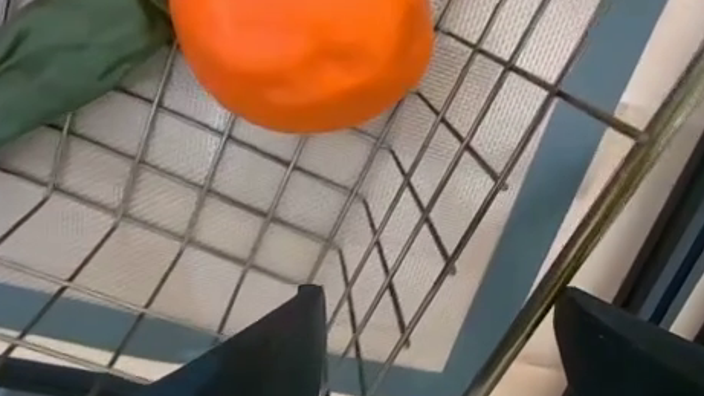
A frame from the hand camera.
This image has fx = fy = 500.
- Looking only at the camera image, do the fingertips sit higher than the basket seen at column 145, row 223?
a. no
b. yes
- a
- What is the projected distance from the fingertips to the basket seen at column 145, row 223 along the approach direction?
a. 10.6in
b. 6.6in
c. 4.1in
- c
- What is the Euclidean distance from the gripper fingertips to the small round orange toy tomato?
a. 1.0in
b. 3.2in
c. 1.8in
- b
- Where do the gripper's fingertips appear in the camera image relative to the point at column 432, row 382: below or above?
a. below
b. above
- b
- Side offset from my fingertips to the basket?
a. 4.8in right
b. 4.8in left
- b
